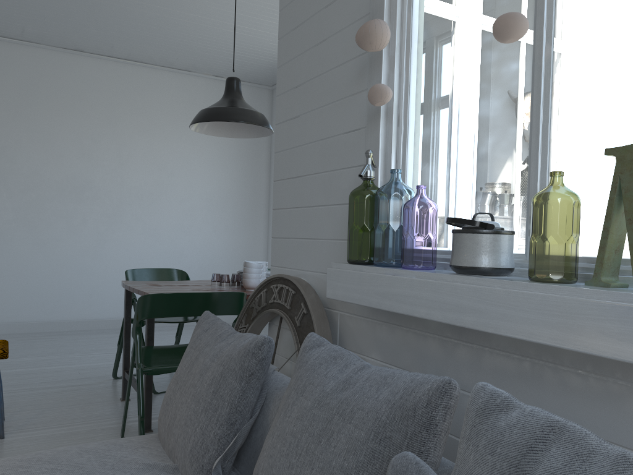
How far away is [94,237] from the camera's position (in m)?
7.36

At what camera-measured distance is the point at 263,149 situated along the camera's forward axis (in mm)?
8529

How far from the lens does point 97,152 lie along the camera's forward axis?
7349mm

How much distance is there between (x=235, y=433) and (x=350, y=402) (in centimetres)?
55

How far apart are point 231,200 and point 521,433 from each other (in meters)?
7.62

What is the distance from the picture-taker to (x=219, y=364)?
5.95ft

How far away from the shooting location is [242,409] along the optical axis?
1.71 m

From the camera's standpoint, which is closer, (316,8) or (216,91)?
(316,8)

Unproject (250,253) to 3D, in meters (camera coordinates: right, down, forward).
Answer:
(-1.03, 0.10, 8.47)

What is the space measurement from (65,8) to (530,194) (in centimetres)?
590

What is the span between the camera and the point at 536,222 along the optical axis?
25.4 ft

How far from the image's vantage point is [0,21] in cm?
625

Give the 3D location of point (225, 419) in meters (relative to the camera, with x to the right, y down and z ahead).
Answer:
(-0.28, 0.53, 1.70)

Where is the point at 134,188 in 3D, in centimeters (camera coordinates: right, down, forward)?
(-252, -81, 760)

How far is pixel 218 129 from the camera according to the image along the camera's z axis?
4.51 meters

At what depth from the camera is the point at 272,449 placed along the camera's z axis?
1.46m

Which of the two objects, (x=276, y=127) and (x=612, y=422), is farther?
(x=276, y=127)

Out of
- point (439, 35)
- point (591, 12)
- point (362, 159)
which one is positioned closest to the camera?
point (591, 12)

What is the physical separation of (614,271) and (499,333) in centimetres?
29

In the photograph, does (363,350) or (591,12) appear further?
(363,350)

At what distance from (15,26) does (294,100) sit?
5348mm

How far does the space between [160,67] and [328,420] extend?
736cm

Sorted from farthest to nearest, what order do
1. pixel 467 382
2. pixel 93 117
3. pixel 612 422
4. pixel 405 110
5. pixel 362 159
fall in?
1. pixel 93 117
2. pixel 362 159
3. pixel 405 110
4. pixel 467 382
5. pixel 612 422
